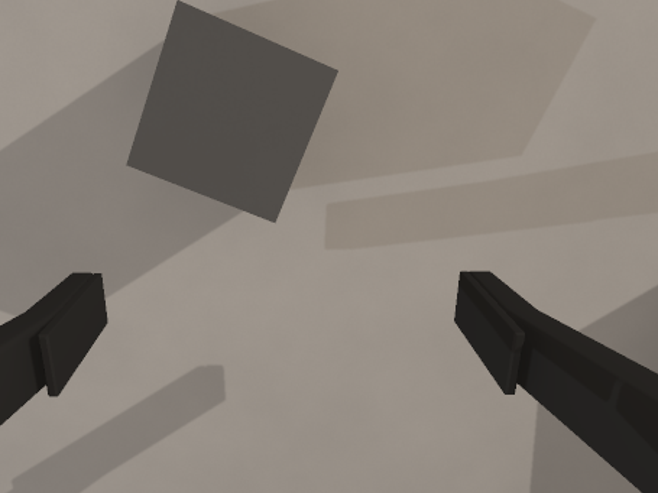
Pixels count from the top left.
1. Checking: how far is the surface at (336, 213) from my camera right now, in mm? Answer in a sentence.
The camera is separated from the surface at (336, 213) by 201 millimeters.
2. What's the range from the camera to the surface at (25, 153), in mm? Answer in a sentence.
The surface at (25, 153) has a depth from the camera of 183 millimeters.
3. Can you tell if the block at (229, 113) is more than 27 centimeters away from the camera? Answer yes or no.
No
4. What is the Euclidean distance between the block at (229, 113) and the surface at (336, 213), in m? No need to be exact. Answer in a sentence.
From the block at (229, 113) to the surface at (336, 213) it is 0.07 meters.
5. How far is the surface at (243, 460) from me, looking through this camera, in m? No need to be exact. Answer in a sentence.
The surface at (243, 460) is at a depth of 0.23 meters.
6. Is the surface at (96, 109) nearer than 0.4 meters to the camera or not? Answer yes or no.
Yes
